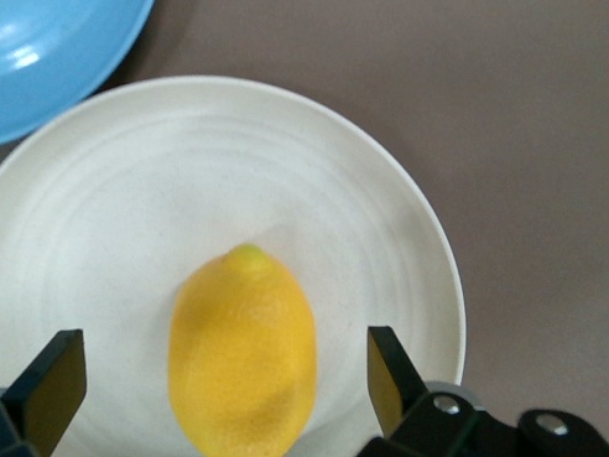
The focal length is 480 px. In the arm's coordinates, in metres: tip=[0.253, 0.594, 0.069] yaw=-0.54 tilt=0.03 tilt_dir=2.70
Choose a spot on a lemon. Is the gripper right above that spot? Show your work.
Lemon: at (241, 352)
Going straight down, the gripper lands at: (232, 302)
Error right in the picture ≈ 0.004 m
Error up in the picture ≈ -0.018 m
Picture right, in the arm's axes = (cos(yaw), sin(yaw)) = (cos(-0.54), sin(-0.54)) = (0.858, -0.514)
Picture up, in the arm's axes = (-sin(yaw), cos(yaw)) = (0.514, 0.858)
Move = error right × picture right + error up × picture up = 0.004 × (0.858, -0.514) + (-0.018) × (0.514, 0.858) = (-0.006, -0.017) m
New position = tip + move = (0.253, 0.594) + (-0.006, -0.017) = (0.247, 0.577) m
Length of the move = √((-0.006)² + (-0.017)²) = 0.018 m
Lined up (within 0.02 m)? 0.018 < 0.02, so yes
